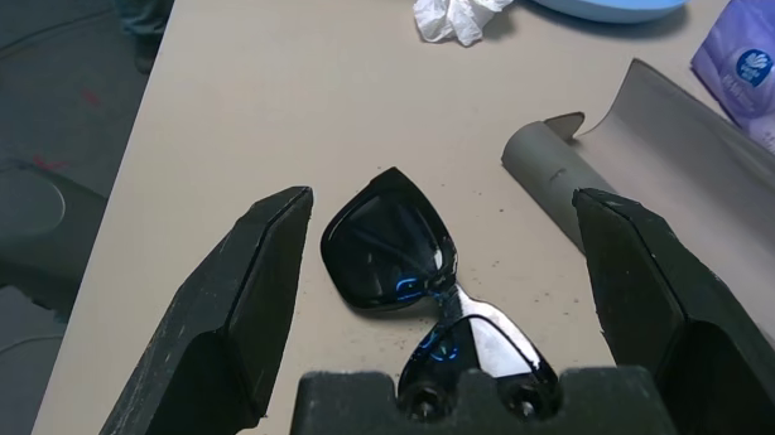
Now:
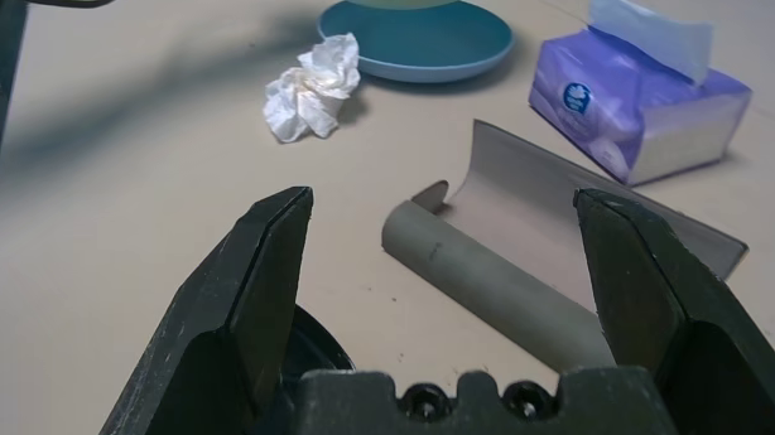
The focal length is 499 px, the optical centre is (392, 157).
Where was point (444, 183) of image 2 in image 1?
[581, 116]
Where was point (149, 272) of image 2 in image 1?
[285, 123]
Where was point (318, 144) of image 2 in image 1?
[458, 51]
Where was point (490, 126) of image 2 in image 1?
[651, 70]
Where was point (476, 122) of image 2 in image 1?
[635, 63]
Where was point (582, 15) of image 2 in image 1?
out of view
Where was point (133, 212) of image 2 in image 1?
[279, 68]
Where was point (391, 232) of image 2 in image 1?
[515, 148]
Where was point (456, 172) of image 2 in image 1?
[597, 108]
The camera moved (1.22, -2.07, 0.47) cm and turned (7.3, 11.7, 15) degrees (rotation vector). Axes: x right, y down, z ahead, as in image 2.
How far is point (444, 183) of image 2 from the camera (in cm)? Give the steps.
In image 1: (581, 116)
Lens distortion: small
Without the rotation = (581, 116) rotated by (-7.3, -11.7, -15) degrees = (464, 148)
Shift in y = 148 - 183 = -35 px
Pixels from centre = 148 - 157 = -9 px
Depth = (focal length * move down - pixels from centre * move ahead) / shift = (499 * (-2.07) - (-9) * 0.47) / (-35) = (-1032.93 - (-4.23)) / (-35) = -1028.7 / (-35) = 29.4 cm
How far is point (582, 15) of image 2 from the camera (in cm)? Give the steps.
In image 1: out of view, so can't triangulate
Estimated depth: about 60.8 cm
